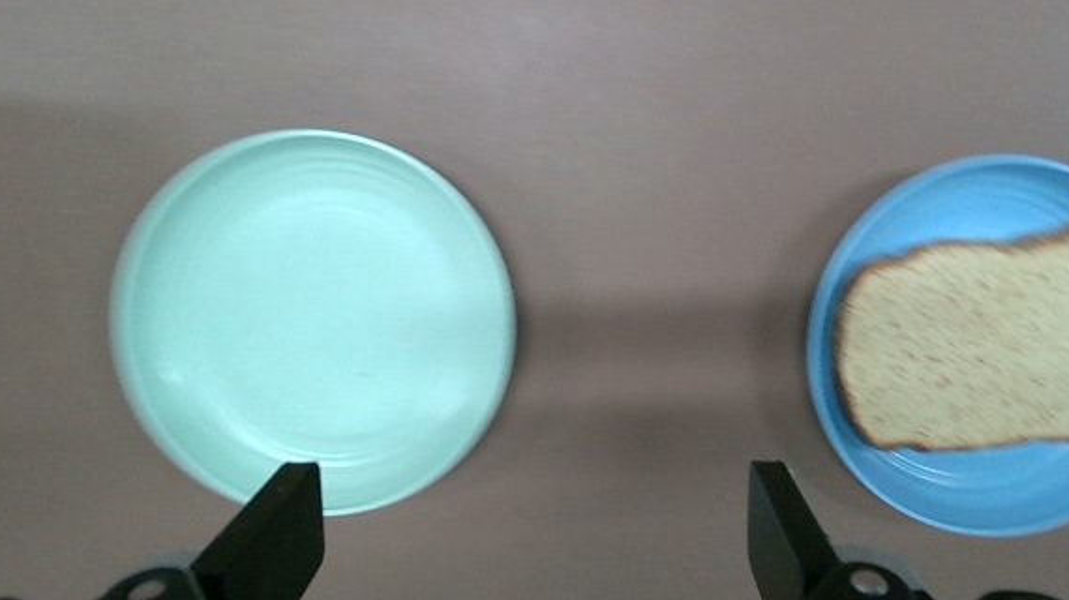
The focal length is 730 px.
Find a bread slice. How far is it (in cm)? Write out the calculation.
Pixel: (966, 340)
Endpoints: (962, 243), (978, 446)
Apparent span = √((978 - 962)² + (446 - 243)²) = 204 px
Real span ≈ 11.0 cm
Distance from the camera = focal length × real span / apparent span = 730 × 11.0 / 204 = 39.4 cm
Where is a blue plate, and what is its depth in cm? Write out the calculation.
Pixel: (1021, 490)
Endpoints: (993, 156), (993, 535)
Apparent span = 535 - 156 = 379 px
Real span ≈ 19.9 cm
Distance from the camera = focal length × real span / apparent span = 730 × 19.9 / 379 = 38.3 cm
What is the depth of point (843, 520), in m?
0.401
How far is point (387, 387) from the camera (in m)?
0.391
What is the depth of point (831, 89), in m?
0.385
